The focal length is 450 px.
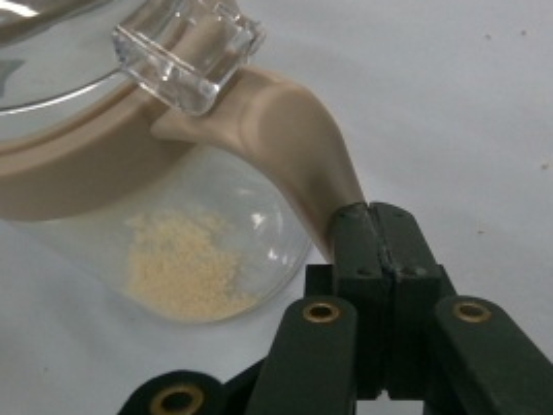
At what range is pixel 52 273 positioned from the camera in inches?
7.83

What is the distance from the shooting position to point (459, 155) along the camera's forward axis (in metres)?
0.163

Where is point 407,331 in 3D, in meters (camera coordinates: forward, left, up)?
(0.074, -0.022, -0.021)

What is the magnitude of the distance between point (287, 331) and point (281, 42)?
7.60 inches

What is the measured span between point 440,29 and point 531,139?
0.242ft

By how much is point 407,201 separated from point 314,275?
85 mm

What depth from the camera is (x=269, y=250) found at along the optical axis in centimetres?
16.9

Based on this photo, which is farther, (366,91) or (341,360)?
(366,91)

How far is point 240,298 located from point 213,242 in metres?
0.027

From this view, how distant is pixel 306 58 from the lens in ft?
0.714

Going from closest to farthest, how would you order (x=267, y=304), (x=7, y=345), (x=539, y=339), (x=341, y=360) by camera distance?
1. (x=341, y=360)
2. (x=539, y=339)
3. (x=267, y=304)
4. (x=7, y=345)

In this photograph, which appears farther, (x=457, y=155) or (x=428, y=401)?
(x=457, y=155)

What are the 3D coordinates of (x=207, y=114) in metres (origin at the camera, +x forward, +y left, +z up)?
(0.068, 0.010, 0.014)

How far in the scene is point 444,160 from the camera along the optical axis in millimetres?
164

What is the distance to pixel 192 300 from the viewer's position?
0.550 feet

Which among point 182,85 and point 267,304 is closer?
point 182,85

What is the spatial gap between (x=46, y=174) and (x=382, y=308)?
65mm

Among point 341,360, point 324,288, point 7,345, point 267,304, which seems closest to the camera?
point 341,360

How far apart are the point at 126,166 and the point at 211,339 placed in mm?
87

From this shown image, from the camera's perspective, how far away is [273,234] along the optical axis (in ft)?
0.563

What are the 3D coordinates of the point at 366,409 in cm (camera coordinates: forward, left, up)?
(12.9, -2.7, -6.0)

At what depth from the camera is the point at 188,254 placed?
0.178 meters

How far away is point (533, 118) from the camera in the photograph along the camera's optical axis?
0.160 metres
